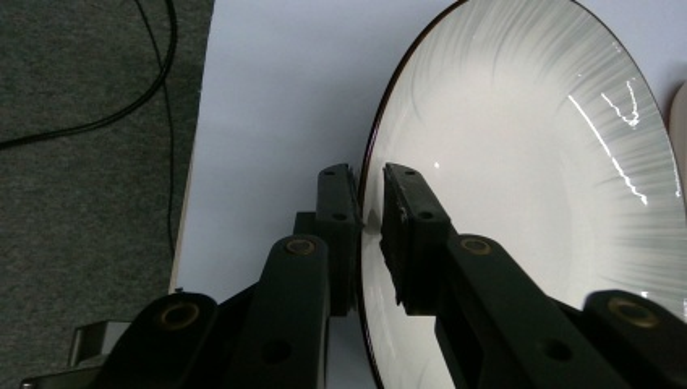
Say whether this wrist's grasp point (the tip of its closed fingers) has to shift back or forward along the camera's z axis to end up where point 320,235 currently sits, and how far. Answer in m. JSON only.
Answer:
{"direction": "back", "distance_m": 0.029}

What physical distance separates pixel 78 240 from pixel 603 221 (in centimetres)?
77.6

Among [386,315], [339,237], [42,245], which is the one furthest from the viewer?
[42,245]

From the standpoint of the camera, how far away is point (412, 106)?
0.13 meters

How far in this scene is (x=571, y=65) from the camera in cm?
15.7

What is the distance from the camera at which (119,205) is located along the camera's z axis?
663 mm

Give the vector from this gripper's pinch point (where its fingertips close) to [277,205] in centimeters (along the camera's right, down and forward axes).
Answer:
(-3.4, 0.2, 1.7)

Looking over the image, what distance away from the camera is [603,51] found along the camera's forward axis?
152 mm

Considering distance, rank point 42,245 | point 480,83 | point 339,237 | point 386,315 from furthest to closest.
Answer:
point 42,245 → point 480,83 → point 386,315 → point 339,237

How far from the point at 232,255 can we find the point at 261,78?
0.07 meters

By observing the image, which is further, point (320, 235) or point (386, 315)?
point (386, 315)

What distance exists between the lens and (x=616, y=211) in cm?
17.2

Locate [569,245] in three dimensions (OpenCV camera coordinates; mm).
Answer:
(110, 25, 171)

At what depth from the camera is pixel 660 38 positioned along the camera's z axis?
0.20 meters

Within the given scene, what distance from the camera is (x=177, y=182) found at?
0.70 meters

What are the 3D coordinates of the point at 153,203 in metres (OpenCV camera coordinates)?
(-0.371, 0.017, 0.682)

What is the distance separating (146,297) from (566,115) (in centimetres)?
73.7

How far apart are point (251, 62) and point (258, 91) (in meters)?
0.01

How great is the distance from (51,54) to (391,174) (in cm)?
81.3

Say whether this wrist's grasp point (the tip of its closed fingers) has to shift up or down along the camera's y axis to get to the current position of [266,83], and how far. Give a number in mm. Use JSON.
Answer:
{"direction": "up", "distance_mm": 43}

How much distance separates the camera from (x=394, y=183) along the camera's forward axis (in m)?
0.10

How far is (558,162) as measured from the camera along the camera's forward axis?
0.17 metres

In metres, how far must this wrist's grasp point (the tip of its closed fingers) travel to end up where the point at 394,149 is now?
0.03

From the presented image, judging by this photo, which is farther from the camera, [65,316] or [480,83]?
[65,316]

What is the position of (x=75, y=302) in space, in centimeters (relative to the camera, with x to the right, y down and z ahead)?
(-48.8, 19.6, 63.4)

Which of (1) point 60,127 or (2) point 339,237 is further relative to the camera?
(1) point 60,127

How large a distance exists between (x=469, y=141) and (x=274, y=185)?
86 millimetres
